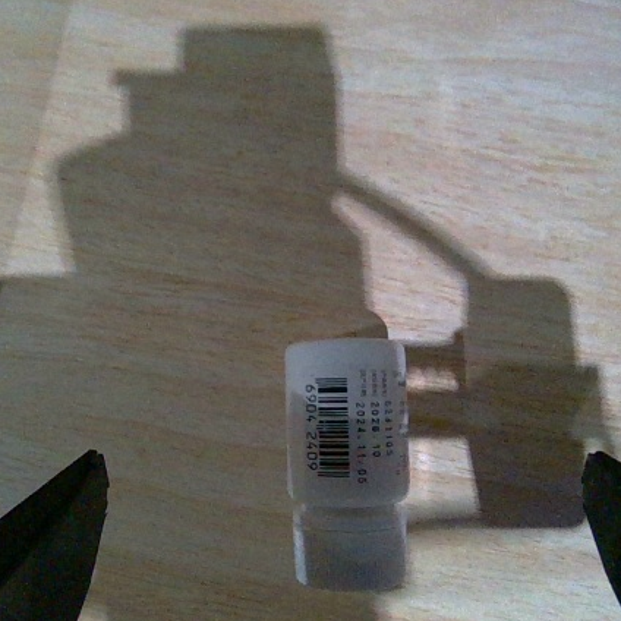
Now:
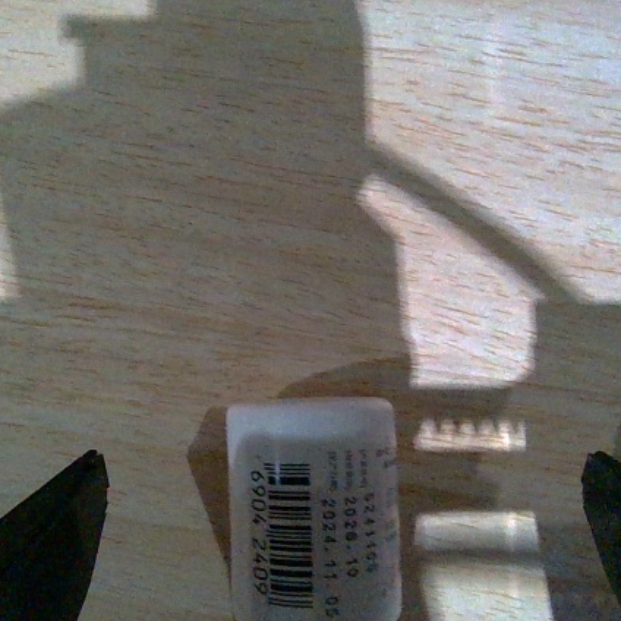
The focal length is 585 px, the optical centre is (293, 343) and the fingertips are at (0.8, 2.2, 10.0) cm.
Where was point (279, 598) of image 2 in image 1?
[325, 471]
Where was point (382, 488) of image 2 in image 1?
[397, 399]
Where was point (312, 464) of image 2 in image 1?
[348, 378]
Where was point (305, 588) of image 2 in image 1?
[344, 463]
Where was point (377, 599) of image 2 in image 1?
[393, 475]
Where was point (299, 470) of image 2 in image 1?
[340, 382]
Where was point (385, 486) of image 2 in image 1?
[399, 398]
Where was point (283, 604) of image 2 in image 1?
[328, 475]
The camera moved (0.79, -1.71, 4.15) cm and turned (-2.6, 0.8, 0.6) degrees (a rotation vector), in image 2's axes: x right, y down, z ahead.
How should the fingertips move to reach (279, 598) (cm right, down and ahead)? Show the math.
In image 1: (325, 471)
Lens distortion: small
Corrected for the turn = (325, 471) rotated by (2.6, -0.8, -0.6) degrees = (318, 443)
Disparity in y = 443 − 598 = -155 px
Pixels from centre = 443 − 343 = 100 px
Depth = (focal length × move down − pixels from centre × move ahead) ÷ disparity = (585 × (-1.71) − 100 × 4.15) ÷ (-155) = (-1000.35 − 415) ÷ (-155) = -1415.35 ÷ (-155) = 9.1 cm
Right of the camera = (x − centre x) × depth ÷ focal length = (279 − 293) × 9.1 ÷ 585 = -0.2 cm
Down from the camera = (y − centre y) × depth ÷ focal length = (598 − 343) × 9.1 ÷ 585 = 4.0 cm
From the fingertips = (right, down, depth) − fingertips = (-0.2, 4.0, 9.1) − (0.8, 2.2, 10.0) = (-1.0, 1.8, -0.9) cm
Between the fingers? maybe
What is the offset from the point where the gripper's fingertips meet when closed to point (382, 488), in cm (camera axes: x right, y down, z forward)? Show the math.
In image 1: (397, 399)
Lens distortion: small
Corrected for the turn = (397, 399) rotated by (2.6, -0.8, -0.6) degrees = (389, 371)
Disparity in y = 371 − 488 = -117 px
Pixels from centre = 371 − 343 = 28 px
Depth = (focal length × move down − pixels from centre × move ahead) ÷ disparity = (585 × (-1.71) − 28 × 4.15) ÷ (-117) = (-1000.35 − 116.2) ÷ (-117) = -1116.55 ÷ (-117) = 9.5 cm
Right of the camera = (x − centre x) × depth ÷ focal length = (382 − 293) × 9.5 ÷ 585 = 1.4 cm
Down from the camera = (y − centre y) × depth ÷ focal length = (488 − 343) × 9.5 ÷ 585 = 2.4 cm
From the fingertips = (right, down, depth) − fingertips = (1.4, 2.4, 9.5) − (0.8, 2.2, 10.0) = (0.6, 0.2, -0.5) cm
Between the fingers? yes
